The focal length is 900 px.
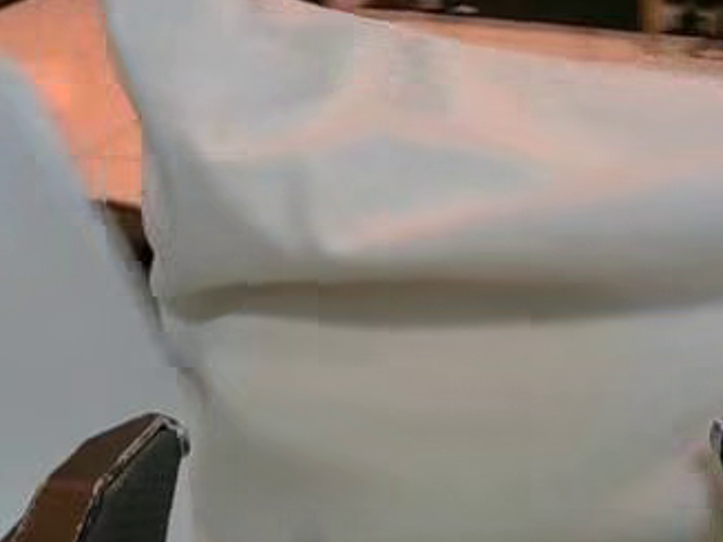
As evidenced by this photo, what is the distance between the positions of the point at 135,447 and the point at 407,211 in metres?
0.057

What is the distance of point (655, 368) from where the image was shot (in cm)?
11.9

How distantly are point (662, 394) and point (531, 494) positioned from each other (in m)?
0.024

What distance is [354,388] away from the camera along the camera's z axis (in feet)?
0.540

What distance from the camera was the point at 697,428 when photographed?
4.37 inches

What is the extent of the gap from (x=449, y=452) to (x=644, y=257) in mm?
44

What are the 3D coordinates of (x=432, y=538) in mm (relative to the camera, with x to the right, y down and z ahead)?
(11, 43, 141)

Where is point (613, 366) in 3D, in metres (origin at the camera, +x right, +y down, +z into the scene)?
(0.035, 0.013, 0.123)

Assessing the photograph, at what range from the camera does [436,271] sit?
12.5 cm

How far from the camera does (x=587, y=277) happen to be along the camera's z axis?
126 millimetres

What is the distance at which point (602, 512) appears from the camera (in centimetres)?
11.5

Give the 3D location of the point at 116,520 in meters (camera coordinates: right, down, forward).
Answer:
(-0.024, 0.024, 0.087)

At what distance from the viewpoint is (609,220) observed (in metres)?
0.132

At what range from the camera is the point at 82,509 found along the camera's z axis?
0.275 ft

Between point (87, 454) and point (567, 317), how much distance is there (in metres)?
0.067

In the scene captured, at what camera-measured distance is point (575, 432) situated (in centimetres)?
12.6
